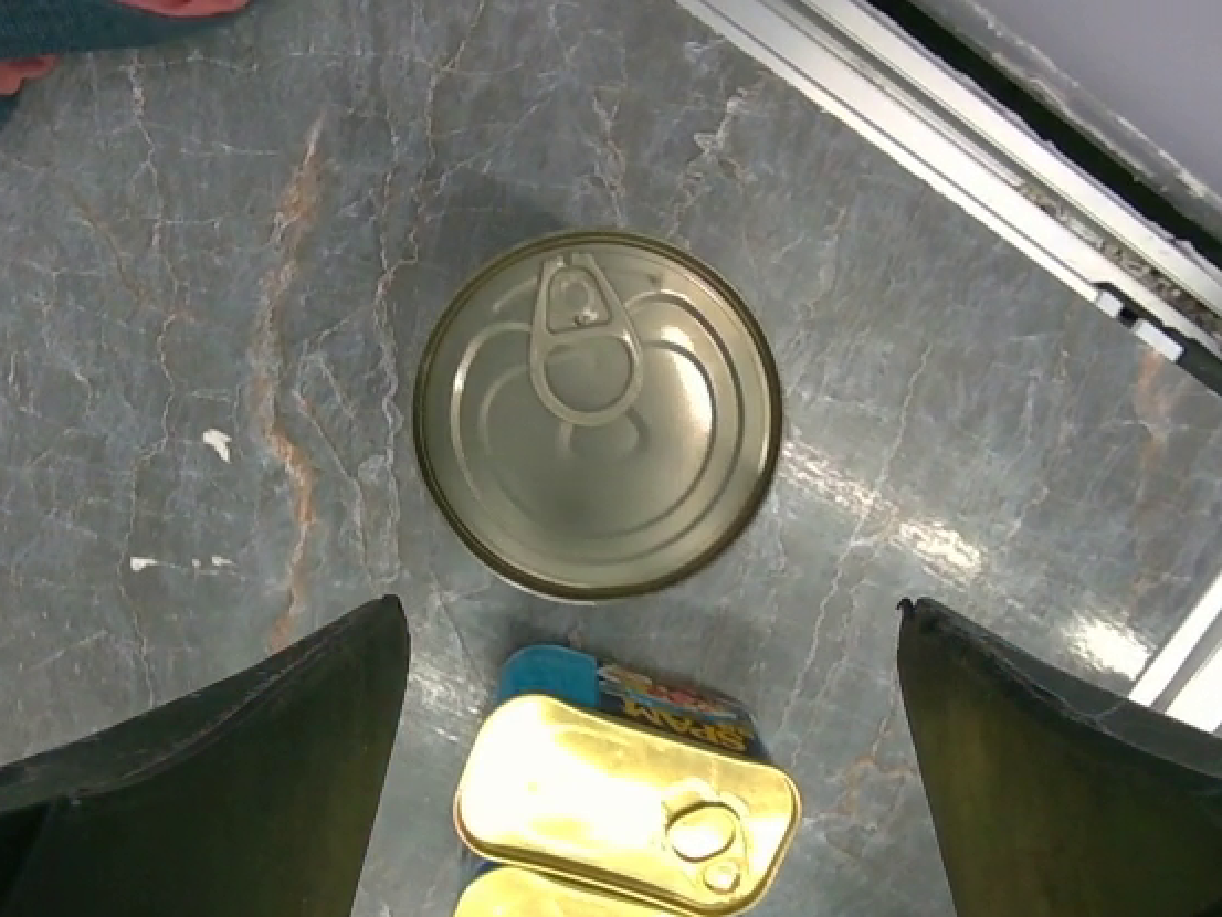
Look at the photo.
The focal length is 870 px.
true width of the pull-tab lid: 7.2 cm
closer to viewer the pull-tab lid vs the red cloth at (x=5, y=76): The pull-tab lid
